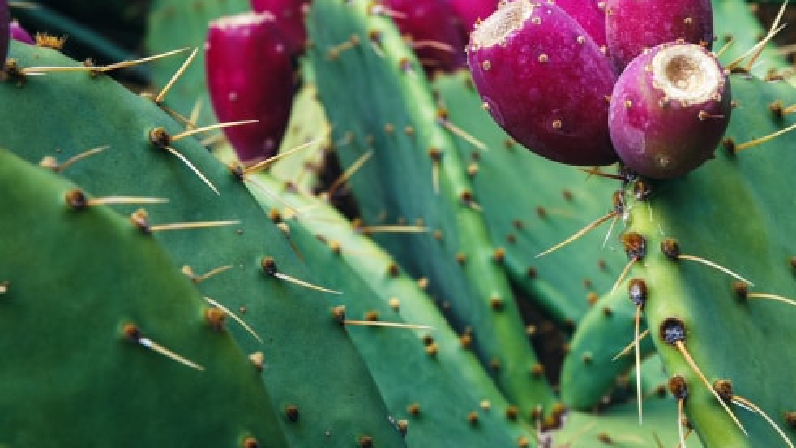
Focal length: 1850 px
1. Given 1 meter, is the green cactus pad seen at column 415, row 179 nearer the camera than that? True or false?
true
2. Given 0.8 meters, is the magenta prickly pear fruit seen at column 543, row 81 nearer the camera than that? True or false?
true
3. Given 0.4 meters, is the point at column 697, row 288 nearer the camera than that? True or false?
false
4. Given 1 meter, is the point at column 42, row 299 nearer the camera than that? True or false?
true
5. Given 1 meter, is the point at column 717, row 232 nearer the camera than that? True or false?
true
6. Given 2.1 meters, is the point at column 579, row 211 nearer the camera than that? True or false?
true
